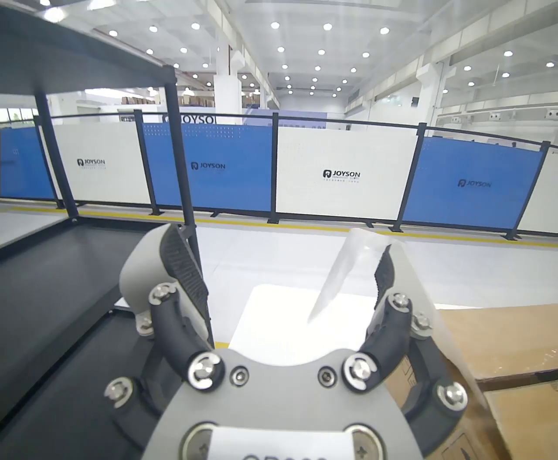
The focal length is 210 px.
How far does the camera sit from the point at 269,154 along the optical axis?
87.43 inches

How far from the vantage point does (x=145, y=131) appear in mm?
2127

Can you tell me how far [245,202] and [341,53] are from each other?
4894 millimetres

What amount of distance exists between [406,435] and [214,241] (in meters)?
2.129

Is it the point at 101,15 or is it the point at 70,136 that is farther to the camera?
the point at 101,15

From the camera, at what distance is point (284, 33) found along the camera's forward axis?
14.700ft

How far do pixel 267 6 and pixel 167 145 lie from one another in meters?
3.916

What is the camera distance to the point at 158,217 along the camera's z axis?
7.942ft

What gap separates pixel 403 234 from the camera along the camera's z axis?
2389 mm

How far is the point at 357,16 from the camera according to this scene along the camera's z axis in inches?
153.44

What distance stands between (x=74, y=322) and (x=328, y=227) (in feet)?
7.791

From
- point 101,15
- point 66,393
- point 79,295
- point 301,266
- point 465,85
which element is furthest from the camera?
point 465,85

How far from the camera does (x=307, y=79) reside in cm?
540.1

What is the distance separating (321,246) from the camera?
6.776 feet

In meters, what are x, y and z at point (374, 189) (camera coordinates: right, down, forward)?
(0.994, -0.455, 2.301)

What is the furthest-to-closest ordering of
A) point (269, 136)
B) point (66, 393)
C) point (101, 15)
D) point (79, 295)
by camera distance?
point (101, 15) > point (269, 136) > point (66, 393) > point (79, 295)

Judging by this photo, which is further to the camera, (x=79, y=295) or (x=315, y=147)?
(x=315, y=147)

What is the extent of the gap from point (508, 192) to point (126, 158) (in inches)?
170.41

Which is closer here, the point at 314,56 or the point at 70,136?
the point at 70,136

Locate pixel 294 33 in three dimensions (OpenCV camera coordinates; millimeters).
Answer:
(213, -4425, 4447)

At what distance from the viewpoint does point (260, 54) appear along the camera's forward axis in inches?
193.87

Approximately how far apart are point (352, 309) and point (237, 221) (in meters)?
2.148

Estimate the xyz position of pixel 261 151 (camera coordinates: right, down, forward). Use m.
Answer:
(-0.244, -0.838, 2.210)
